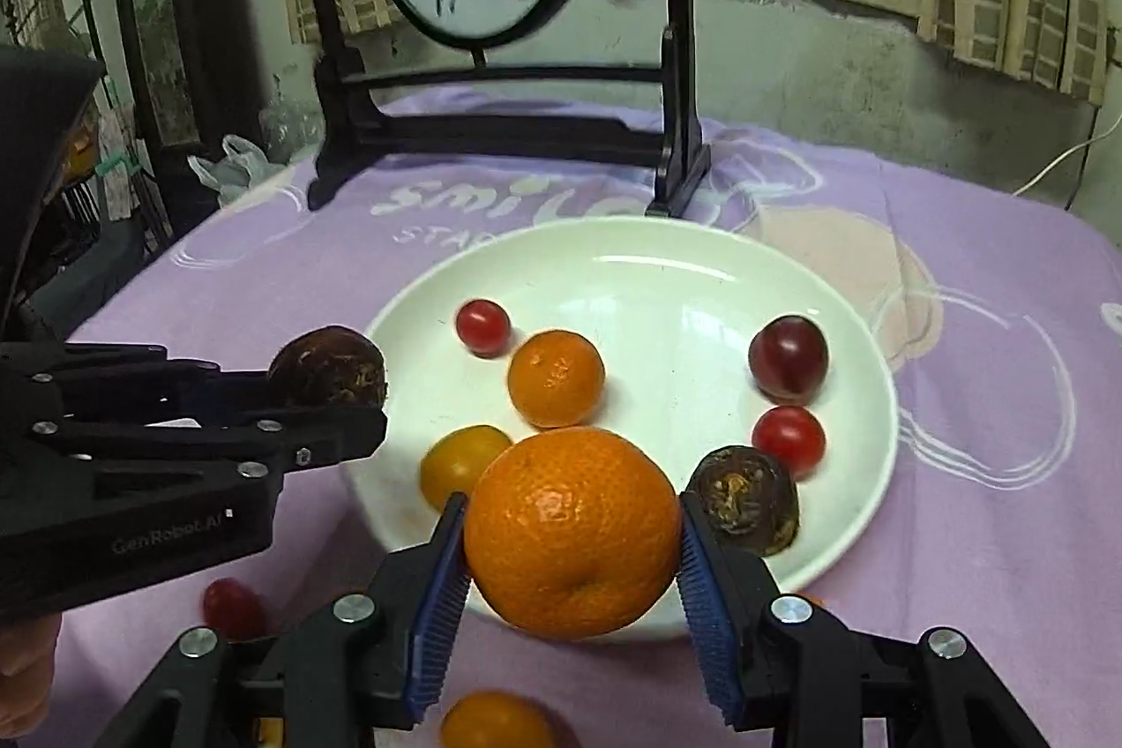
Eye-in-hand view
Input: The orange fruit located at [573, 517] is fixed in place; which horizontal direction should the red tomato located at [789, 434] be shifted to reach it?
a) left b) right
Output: a
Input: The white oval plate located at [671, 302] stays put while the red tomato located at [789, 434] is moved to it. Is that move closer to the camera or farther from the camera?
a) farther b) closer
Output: a
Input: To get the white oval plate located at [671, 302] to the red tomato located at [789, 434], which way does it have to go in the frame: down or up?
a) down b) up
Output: a
